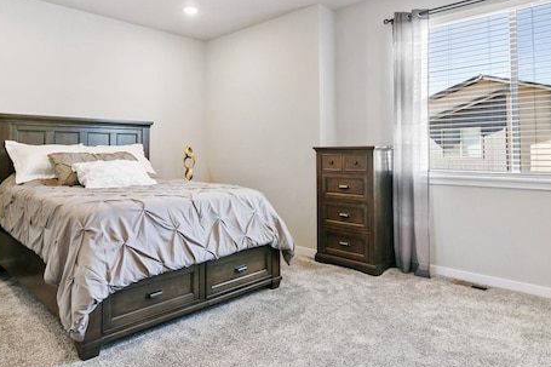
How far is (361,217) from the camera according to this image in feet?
11.4

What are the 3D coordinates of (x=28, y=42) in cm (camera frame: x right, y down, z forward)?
(-247, -140, 360)

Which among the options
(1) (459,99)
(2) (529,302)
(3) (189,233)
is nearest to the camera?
(3) (189,233)

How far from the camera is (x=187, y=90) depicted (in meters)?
4.96

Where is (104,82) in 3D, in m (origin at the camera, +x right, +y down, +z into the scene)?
(-1.94, -1.14, 4.14)

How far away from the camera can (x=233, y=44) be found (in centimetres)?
477

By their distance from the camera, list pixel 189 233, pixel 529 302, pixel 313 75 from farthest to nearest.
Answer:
pixel 313 75, pixel 529 302, pixel 189 233

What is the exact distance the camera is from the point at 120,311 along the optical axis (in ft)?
6.89

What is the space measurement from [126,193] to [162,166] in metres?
2.12

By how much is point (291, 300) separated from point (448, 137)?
80.2 inches

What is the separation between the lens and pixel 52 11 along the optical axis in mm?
3744

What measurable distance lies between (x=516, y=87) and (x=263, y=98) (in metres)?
2.51

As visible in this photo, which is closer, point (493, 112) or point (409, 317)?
point (409, 317)

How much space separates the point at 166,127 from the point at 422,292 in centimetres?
347

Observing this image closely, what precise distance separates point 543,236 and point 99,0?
4.51 m

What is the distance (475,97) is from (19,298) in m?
4.01

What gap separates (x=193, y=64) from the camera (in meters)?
5.01

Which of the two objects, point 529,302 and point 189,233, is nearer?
point 189,233

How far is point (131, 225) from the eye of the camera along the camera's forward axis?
209 centimetres

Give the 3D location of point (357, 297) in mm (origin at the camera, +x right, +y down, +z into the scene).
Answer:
(611, 851, 2859)

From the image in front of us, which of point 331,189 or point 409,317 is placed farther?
point 331,189

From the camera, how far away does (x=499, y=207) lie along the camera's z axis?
3164 millimetres

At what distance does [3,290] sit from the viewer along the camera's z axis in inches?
115
